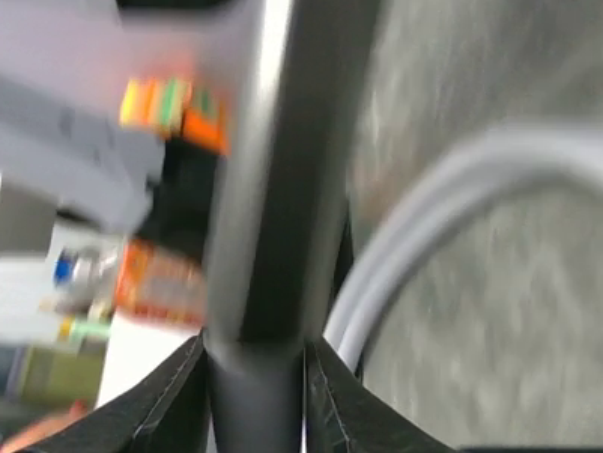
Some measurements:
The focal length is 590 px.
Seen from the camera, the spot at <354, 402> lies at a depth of 9 cm.
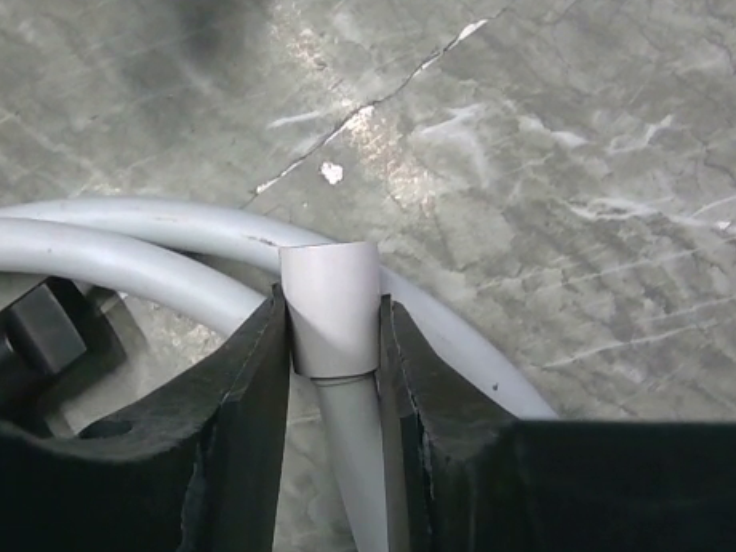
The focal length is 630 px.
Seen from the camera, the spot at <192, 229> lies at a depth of 16 cm.
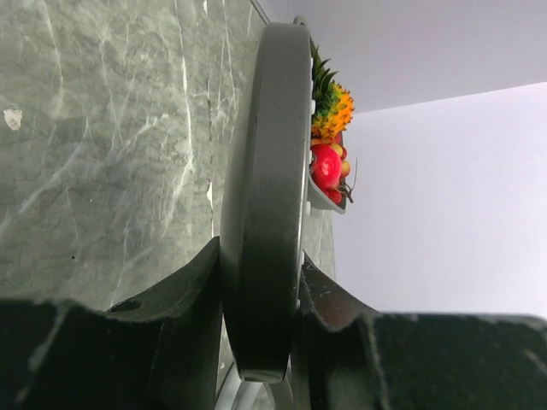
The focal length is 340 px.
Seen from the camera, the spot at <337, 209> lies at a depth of 61 cm.
